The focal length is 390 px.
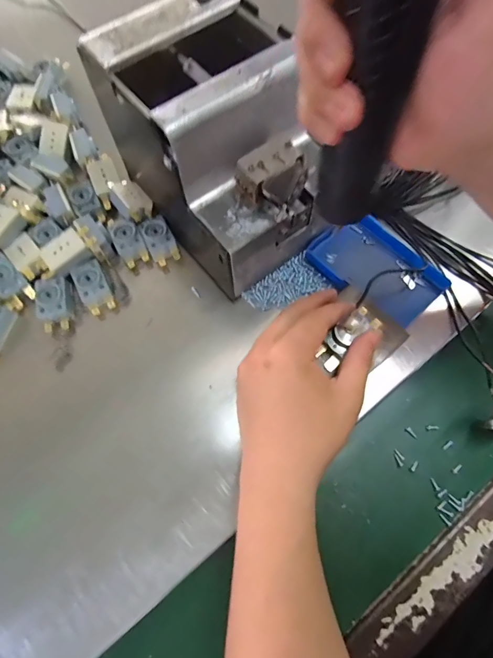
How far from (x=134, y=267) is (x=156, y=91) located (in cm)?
15.4

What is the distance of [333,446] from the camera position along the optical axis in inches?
10.15

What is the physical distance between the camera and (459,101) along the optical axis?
0.15 meters

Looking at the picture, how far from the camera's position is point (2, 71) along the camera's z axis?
0.45m

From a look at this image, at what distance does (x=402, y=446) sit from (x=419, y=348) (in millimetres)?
88

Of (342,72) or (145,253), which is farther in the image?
(145,253)

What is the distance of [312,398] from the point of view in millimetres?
253

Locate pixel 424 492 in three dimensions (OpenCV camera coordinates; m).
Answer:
(0.143, 0.131, 0.309)

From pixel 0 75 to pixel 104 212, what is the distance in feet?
0.78

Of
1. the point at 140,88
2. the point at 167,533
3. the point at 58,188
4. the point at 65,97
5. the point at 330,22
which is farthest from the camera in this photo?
the point at 65,97

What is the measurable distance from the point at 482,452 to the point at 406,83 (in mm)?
291

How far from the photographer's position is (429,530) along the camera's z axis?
300 millimetres

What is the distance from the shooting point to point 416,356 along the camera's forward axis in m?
0.34

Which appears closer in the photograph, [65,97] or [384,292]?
[384,292]

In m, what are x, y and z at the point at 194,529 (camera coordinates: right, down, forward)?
(-0.038, 0.147, 0.283)

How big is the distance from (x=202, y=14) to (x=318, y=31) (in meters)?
0.19

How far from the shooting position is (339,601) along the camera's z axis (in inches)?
11.16

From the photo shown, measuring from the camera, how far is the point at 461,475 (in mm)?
313

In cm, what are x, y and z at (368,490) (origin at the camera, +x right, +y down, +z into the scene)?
(9.9, 13.1, 31.2)

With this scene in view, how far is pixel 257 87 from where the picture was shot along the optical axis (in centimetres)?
25.8

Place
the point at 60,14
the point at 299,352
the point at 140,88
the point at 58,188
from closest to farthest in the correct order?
the point at 299,352 < the point at 140,88 < the point at 58,188 < the point at 60,14

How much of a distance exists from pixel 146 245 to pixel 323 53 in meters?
0.25
